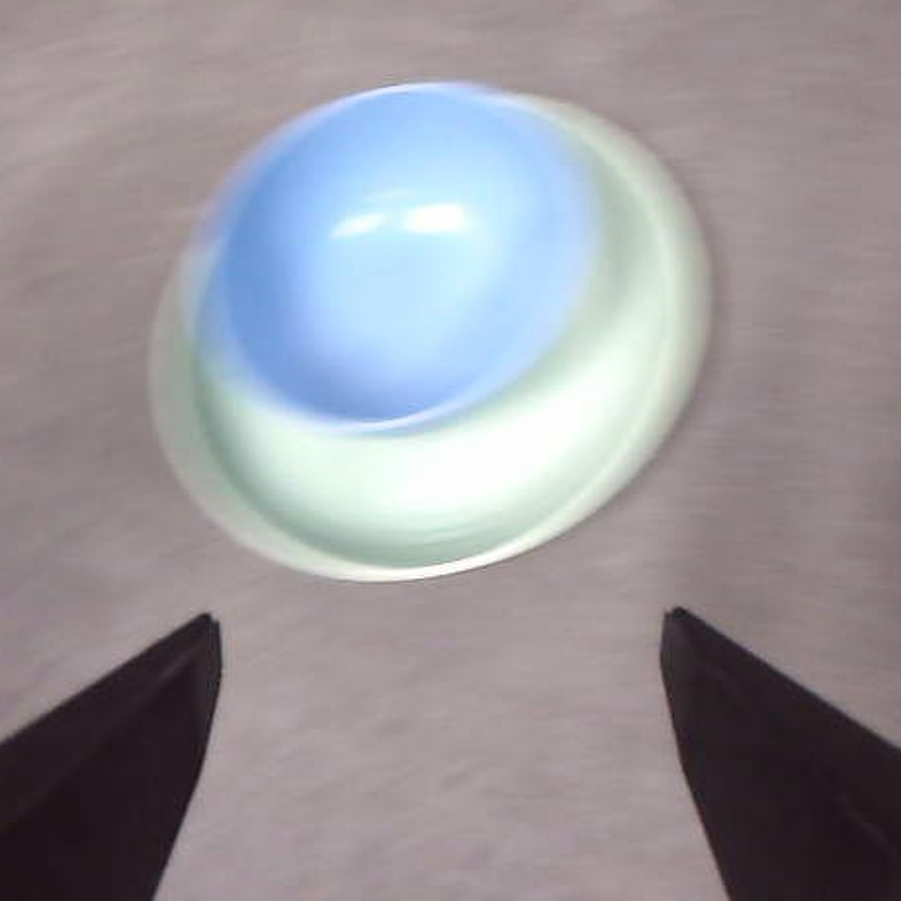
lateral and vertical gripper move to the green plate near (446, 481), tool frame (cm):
right: 0.2, down: 6.5
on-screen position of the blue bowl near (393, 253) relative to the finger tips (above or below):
above
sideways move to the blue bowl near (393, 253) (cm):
left: 2.0
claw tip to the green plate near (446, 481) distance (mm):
206
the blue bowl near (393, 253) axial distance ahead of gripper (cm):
26.8
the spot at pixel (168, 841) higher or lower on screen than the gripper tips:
lower
